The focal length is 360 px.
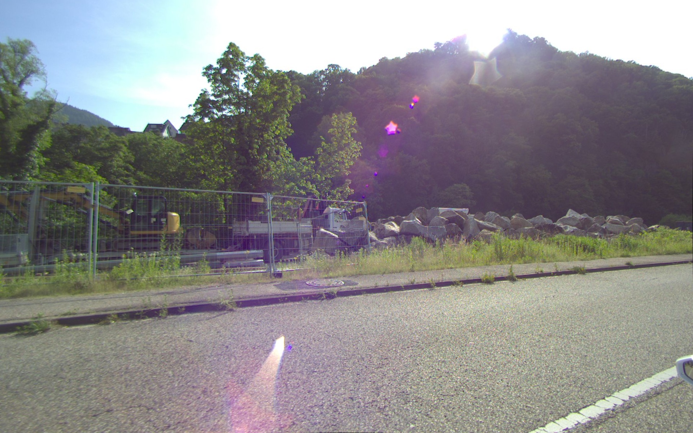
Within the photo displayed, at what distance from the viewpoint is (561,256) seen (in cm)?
1285

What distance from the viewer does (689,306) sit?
6401mm

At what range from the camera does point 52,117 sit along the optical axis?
2037cm

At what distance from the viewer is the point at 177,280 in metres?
7.14

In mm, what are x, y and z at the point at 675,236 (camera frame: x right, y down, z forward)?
(17953, 897, 19561)

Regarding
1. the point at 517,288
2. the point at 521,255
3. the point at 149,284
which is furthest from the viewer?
the point at 521,255

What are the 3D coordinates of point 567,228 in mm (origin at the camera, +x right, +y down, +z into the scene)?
(11751, 466, 19096)

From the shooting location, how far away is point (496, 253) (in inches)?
488

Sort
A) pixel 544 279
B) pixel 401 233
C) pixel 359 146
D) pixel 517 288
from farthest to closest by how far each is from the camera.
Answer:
pixel 359 146 → pixel 401 233 → pixel 544 279 → pixel 517 288

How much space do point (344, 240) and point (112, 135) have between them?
2280 inches

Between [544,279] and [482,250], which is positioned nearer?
[544,279]

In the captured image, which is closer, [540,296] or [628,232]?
[540,296]

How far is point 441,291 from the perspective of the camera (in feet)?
23.1

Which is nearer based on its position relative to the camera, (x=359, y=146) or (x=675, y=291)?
(x=675, y=291)

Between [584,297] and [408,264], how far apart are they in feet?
13.2

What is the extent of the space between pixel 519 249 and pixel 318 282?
29.3 feet

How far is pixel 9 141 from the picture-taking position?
791 inches

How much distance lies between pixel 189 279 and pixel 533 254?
1141 cm

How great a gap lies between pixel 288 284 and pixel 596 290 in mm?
6534

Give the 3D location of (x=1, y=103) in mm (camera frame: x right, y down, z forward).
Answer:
(-19368, -6223, 19817)

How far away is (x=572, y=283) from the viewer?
8284 millimetres

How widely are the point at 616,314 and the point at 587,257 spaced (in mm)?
8880

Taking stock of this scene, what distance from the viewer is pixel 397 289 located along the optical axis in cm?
713
